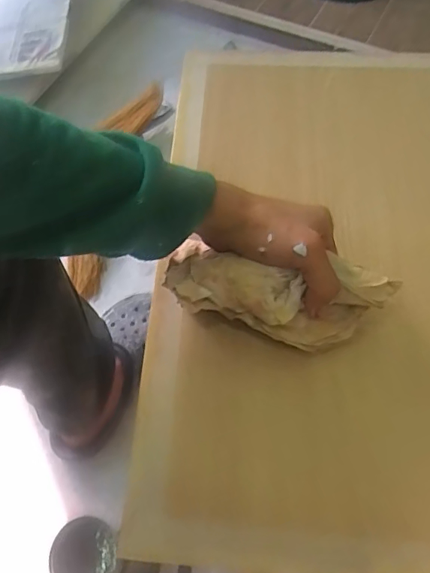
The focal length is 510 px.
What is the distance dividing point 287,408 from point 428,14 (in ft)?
6.31

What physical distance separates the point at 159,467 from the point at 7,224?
0.20 metres

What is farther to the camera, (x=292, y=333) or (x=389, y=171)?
(x=389, y=171)

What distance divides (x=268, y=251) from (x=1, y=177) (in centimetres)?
18.3

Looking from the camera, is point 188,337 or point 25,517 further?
point 25,517

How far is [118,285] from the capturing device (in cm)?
83.5

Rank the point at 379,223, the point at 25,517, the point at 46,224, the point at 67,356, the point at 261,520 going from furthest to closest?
the point at 25,517
the point at 67,356
the point at 379,223
the point at 261,520
the point at 46,224

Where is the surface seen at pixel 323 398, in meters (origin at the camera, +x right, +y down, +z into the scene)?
(0.080, 0.082, 0.394)

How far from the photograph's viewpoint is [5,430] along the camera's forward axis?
66.4cm

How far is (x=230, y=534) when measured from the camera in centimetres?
35.6

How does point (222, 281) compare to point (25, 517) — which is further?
point (25, 517)

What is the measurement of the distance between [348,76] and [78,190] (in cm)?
36.9

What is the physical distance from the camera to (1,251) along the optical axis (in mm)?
318

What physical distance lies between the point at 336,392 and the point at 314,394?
1.7 centimetres

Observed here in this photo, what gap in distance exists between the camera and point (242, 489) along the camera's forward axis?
0.37 m

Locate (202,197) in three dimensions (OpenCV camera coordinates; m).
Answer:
(-0.009, -0.062, 0.350)

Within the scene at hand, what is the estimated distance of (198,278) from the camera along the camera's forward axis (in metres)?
0.37

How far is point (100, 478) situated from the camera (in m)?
0.70

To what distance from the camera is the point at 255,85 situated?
0.54 metres

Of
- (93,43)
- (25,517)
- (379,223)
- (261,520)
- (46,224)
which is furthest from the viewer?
(93,43)

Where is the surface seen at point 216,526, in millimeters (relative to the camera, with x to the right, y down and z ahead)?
(0, 159, 358)

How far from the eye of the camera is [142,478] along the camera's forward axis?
0.37 meters

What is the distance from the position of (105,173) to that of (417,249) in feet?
0.91
